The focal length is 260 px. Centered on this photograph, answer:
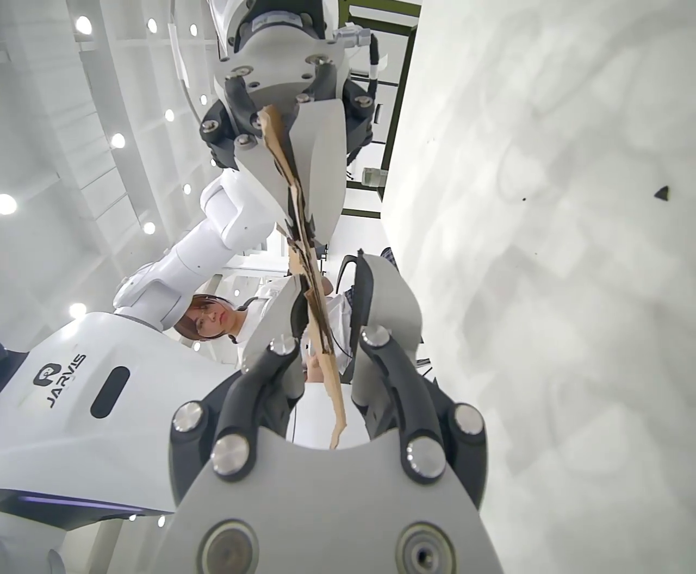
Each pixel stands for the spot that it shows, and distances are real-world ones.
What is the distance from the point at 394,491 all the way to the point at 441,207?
364 millimetres

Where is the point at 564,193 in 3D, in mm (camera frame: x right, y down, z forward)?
(160, -58, 174)

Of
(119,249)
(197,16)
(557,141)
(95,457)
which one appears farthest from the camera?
(197,16)

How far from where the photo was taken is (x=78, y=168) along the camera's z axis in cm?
339.5

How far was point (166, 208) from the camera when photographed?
5025mm

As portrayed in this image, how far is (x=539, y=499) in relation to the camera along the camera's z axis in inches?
6.85

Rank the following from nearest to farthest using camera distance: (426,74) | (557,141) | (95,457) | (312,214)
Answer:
1. (312,214)
2. (557,141)
3. (95,457)
4. (426,74)

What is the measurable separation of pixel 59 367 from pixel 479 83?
61.1 cm

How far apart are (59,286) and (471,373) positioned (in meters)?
5.070

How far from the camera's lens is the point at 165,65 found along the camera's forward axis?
175.96 inches

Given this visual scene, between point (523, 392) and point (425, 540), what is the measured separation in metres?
0.212

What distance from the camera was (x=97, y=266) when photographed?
12.346ft

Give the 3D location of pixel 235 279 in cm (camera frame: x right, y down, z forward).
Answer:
(-233.8, 9.9, 576.2)

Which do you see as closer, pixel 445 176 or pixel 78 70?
pixel 445 176

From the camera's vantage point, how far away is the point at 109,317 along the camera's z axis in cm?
40.2

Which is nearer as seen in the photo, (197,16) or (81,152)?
(81,152)

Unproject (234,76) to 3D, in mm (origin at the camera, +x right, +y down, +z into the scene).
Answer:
(-49, -92, 115)

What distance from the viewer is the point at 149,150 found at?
14.661ft

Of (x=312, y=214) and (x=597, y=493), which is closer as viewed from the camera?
(x=312, y=214)

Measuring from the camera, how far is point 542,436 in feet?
0.589

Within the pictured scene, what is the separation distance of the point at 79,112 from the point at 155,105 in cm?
144.7

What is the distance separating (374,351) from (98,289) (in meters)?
5.361

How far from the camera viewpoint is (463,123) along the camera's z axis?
30.6 cm
